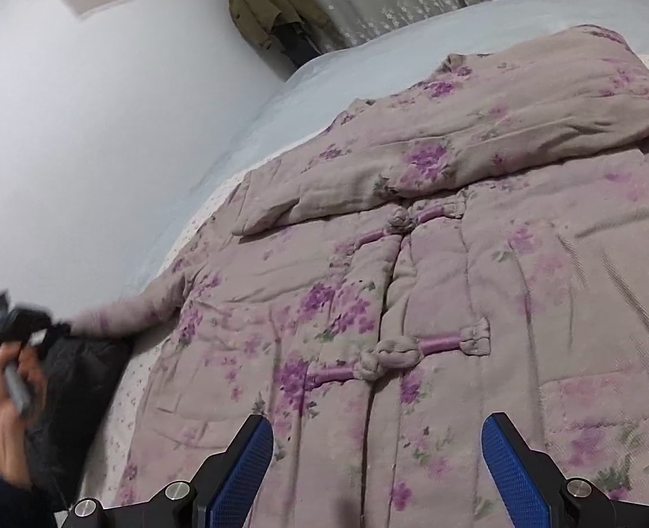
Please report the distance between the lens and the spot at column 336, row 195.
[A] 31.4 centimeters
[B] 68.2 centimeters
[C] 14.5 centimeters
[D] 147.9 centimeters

A

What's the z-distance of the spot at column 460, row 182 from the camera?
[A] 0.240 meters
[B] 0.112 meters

A

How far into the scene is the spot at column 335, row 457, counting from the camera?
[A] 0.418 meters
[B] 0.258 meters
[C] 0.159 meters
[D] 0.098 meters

C

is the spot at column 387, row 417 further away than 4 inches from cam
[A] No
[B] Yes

B

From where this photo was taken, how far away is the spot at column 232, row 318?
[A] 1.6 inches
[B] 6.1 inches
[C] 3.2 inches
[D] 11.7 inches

D

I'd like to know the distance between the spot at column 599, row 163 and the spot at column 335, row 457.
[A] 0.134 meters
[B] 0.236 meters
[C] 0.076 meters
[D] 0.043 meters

B

